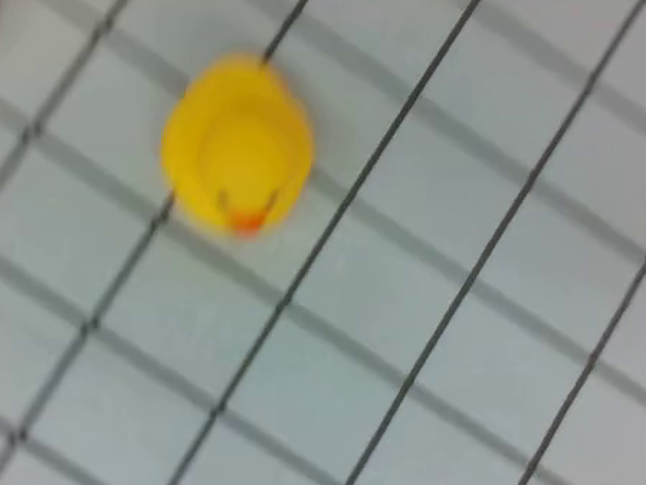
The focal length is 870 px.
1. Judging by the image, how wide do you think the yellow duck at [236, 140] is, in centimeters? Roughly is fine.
5 cm
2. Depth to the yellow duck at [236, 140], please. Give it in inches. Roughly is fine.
10 in
